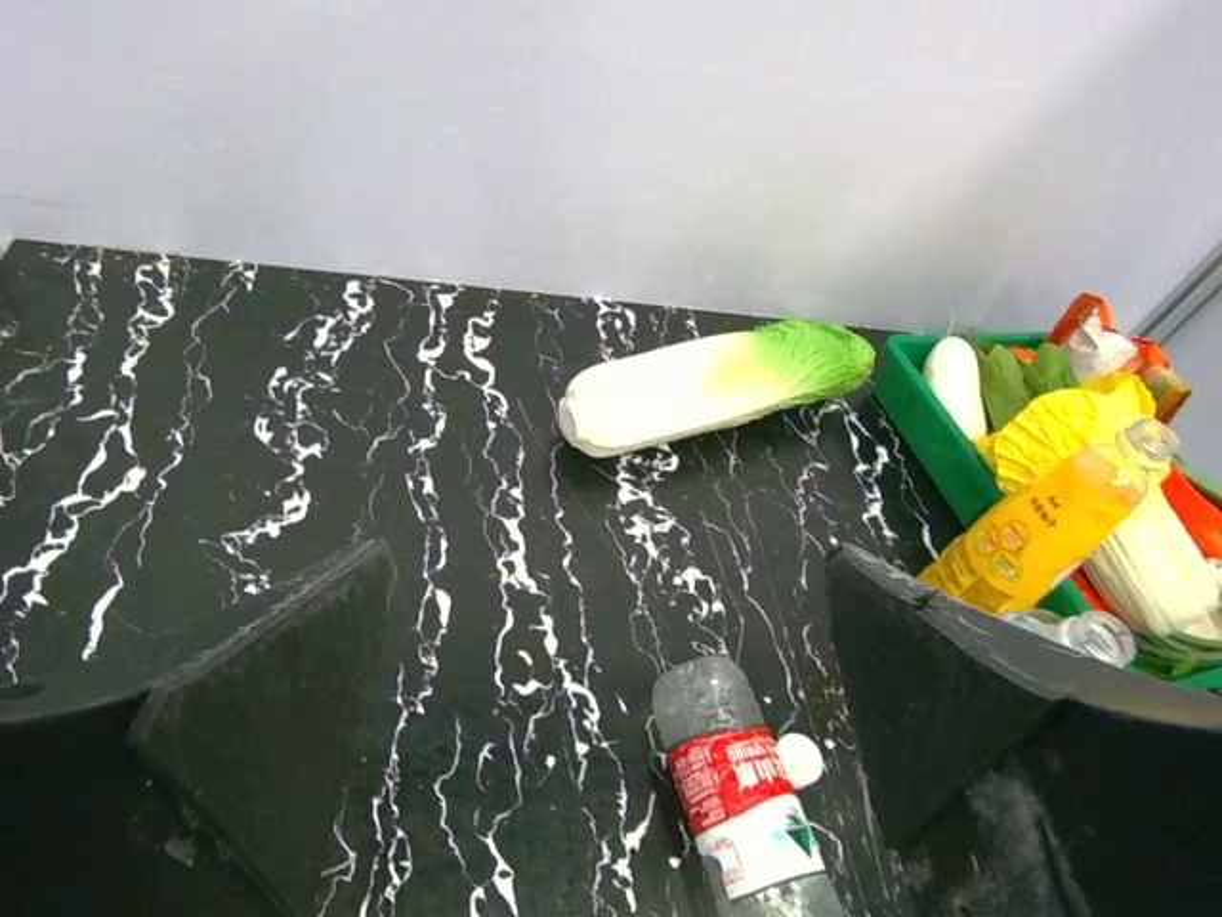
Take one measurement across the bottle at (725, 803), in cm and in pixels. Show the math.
Physical size ≈ 6.0 cm
Endpoints: (688, 818), (789, 779)
Apparent size = √((789 - 688)² + (818 - 779)²) = 108 px
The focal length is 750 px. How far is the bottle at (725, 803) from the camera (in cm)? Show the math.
Depth = focal length · physical size / apparent size = 750 · 6.0 / 108 = 41.7 cm
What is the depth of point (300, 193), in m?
0.61
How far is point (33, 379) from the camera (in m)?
0.52
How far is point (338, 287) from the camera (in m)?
0.66
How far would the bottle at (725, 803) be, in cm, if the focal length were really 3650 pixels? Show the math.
Depth = focal length · physical size / apparent size = 3650 · 6.0 / 108 = 202.8 cm
